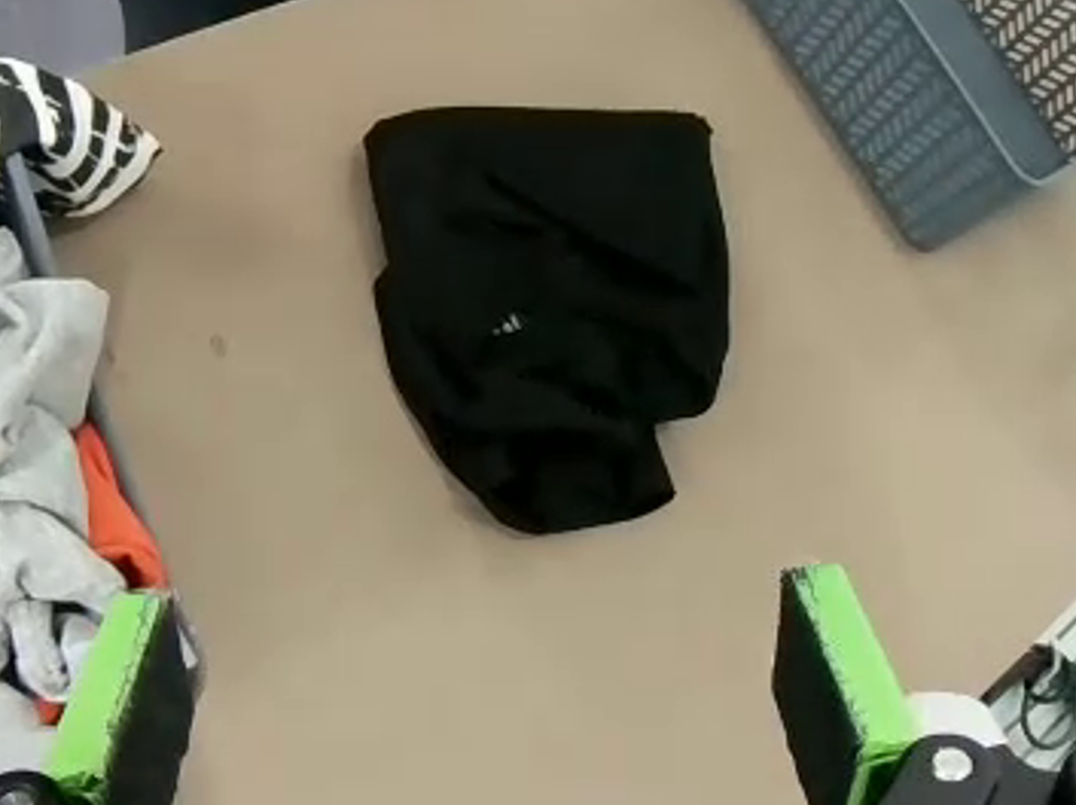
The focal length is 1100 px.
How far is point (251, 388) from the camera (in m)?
0.572
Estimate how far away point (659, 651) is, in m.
0.569
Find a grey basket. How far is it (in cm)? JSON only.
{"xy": [900, 10], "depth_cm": 64.5}
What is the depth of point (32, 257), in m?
0.453
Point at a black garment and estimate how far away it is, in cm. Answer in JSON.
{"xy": [556, 248], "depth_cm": 61.0}
